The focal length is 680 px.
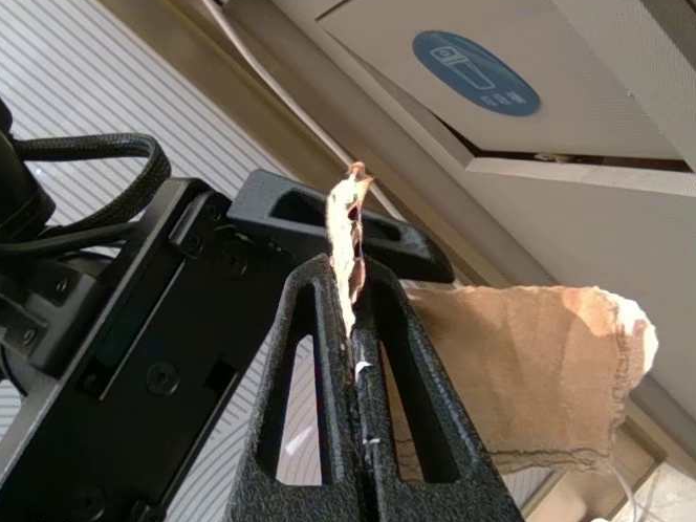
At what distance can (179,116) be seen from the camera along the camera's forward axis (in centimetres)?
73.8

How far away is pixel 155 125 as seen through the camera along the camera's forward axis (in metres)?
0.731

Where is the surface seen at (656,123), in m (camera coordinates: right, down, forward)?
(0.153, -0.069, 0.360)

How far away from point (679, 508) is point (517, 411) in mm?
910

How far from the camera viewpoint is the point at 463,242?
75.0cm

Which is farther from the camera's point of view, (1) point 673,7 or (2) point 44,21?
(2) point 44,21

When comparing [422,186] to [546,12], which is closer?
[546,12]

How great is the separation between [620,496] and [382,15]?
0.786m

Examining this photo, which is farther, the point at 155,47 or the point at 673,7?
the point at 155,47

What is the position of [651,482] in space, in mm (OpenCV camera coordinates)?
(419, 310, 968)

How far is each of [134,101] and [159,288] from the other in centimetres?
59.0

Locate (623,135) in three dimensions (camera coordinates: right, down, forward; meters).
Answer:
(0.166, -0.076, 0.437)

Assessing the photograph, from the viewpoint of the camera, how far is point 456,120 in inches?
24.32

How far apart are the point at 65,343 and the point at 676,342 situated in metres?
0.622

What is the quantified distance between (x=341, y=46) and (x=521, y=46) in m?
0.250

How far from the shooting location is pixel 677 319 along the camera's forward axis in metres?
0.613

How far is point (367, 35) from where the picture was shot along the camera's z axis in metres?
0.558

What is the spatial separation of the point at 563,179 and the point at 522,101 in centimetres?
7.3

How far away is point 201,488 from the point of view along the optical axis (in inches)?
32.17

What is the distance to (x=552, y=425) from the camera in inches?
5.72

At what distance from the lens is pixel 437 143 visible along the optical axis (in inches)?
26.16
